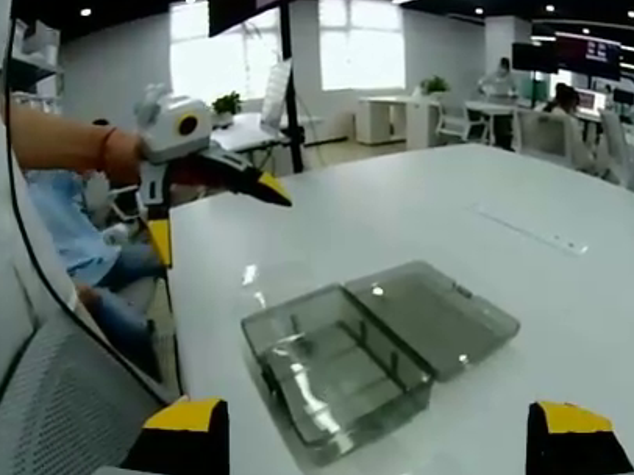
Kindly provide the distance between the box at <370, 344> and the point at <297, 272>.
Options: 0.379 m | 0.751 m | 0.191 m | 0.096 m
0.191 m

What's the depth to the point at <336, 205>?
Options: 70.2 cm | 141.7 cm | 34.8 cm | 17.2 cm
70.2 cm

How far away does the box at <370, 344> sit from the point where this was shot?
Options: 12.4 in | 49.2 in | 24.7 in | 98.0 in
12.4 in

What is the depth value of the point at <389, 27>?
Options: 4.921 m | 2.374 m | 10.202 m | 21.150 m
4.921 m

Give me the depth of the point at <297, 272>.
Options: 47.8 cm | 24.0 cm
47.8 cm

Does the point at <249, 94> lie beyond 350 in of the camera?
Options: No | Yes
No

